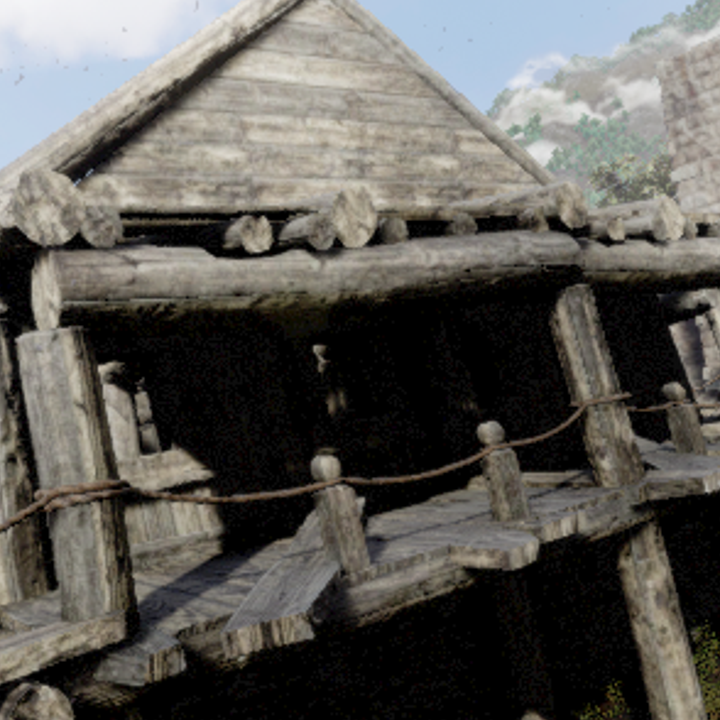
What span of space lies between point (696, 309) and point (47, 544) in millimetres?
11008

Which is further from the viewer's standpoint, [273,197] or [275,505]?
[273,197]

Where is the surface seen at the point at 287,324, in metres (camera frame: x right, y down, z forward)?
(-0.53, -0.23, 5.55)

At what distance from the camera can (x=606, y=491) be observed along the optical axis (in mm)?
6556

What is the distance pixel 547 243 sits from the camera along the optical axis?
22.6ft

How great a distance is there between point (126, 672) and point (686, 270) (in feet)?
22.4

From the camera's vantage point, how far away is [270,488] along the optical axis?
727 centimetres

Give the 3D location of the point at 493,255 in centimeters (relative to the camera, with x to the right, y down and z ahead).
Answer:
(106, -82, 649)

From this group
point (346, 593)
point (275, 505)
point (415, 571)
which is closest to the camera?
point (346, 593)

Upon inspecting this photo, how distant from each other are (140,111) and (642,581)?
631 centimetres

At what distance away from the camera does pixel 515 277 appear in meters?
6.59

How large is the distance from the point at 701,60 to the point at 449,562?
68.0 feet

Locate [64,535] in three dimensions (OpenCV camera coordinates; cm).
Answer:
(-162, 96, 413)

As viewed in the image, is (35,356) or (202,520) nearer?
(35,356)

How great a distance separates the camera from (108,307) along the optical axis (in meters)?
4.63

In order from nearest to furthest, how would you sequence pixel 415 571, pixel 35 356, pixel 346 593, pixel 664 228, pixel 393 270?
pixel 35 356 → pixel 346 593 → pixel 415 571 → pixel 393 270 → pixel 664 228

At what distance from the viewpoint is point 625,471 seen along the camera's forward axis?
670 centimetres

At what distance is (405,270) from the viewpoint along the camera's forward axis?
235 inches

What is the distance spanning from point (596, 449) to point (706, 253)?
3.00 meters

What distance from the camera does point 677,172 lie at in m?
22.3

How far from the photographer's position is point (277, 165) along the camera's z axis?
866cm

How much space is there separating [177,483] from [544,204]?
404 cm

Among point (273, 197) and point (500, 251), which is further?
point (273, 197)
